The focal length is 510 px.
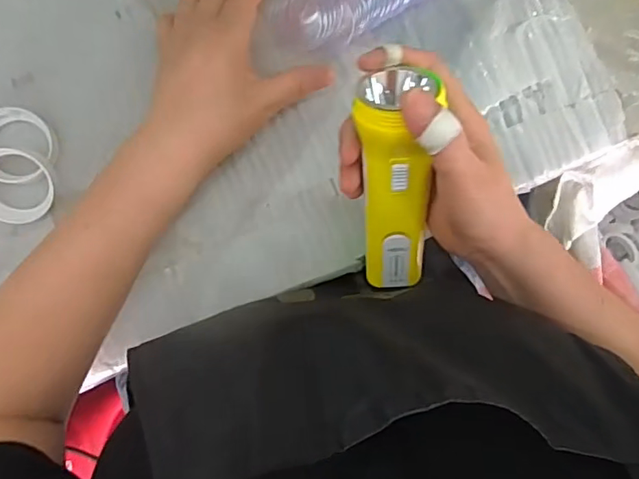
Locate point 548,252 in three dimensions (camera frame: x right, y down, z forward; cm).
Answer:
(14.5, 0.8, 32.0)

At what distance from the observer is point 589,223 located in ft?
1.71

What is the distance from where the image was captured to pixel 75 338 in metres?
0.31

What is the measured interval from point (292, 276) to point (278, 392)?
17.5 cm

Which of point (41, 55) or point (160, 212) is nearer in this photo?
point (160, 212)

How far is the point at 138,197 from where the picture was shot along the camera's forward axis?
0.32 m

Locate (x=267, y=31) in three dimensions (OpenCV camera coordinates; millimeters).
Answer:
(-39, -157, 387)

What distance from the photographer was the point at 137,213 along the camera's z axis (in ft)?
1.05

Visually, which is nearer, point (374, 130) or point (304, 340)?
point (304, 340)

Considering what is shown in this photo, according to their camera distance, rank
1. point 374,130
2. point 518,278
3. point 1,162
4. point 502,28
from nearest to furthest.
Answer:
point 374,130 → point 518,278 → point 1,162 → point 502,28

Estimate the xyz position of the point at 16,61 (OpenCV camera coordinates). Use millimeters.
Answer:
(-220, -130, 378)

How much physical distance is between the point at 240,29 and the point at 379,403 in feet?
0.82

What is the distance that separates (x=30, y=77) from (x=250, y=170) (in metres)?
0.17

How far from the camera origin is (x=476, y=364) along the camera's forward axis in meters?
0.22

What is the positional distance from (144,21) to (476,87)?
26.1 cm

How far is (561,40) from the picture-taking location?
1.351 ft

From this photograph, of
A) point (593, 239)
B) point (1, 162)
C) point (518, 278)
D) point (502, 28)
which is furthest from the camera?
point (593, 239)

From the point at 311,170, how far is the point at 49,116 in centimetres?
19.6

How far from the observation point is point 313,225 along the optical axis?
0.39 meters

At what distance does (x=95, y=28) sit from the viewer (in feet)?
1.25

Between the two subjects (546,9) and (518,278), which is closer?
(518,278)

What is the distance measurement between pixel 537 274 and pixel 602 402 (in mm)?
104

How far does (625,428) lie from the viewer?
216 millimetres
